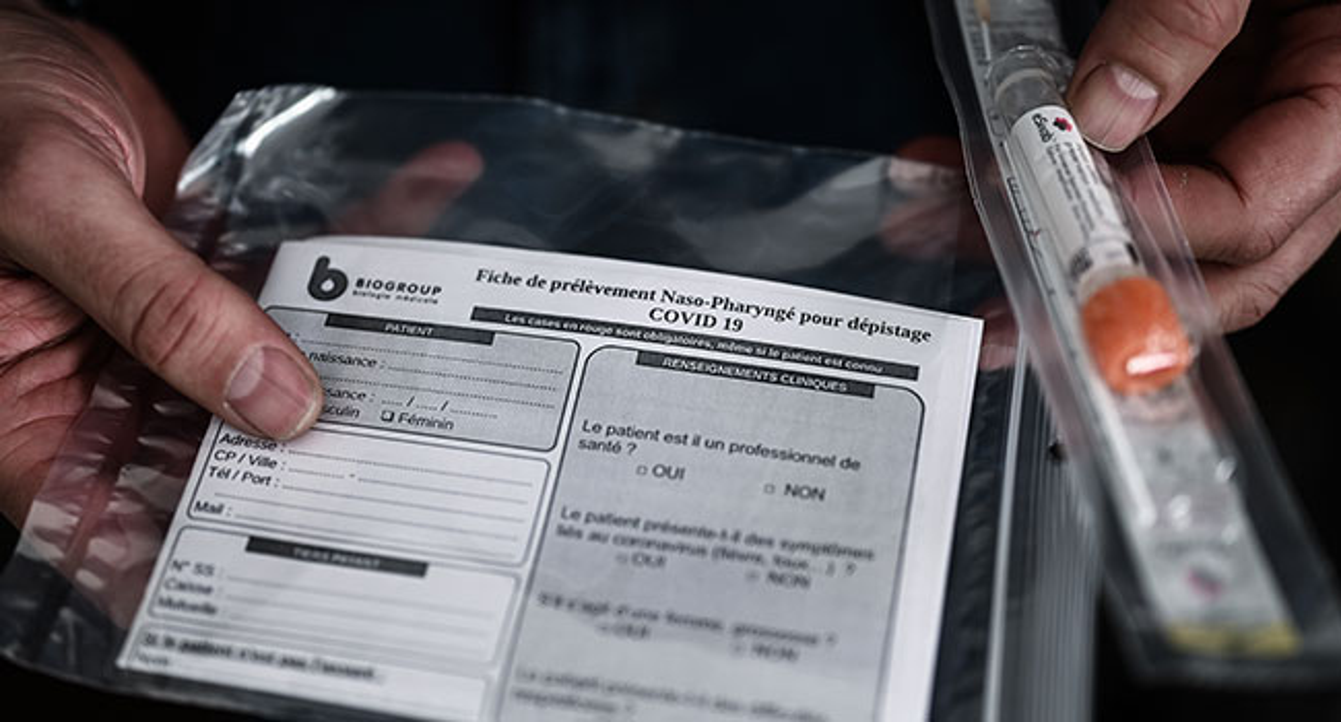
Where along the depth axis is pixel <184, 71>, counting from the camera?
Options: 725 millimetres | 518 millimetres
518 millimetres

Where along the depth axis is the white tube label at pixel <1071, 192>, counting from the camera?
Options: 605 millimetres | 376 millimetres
376 millimetres

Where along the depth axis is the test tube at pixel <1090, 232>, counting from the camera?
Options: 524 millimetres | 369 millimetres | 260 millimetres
369 millimetres

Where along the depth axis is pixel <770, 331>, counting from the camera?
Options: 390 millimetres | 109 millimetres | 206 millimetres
390 millimetres

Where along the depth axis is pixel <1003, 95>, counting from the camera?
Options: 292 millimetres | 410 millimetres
410 millimetres

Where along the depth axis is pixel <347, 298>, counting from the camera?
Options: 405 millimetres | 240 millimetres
405 millimetres

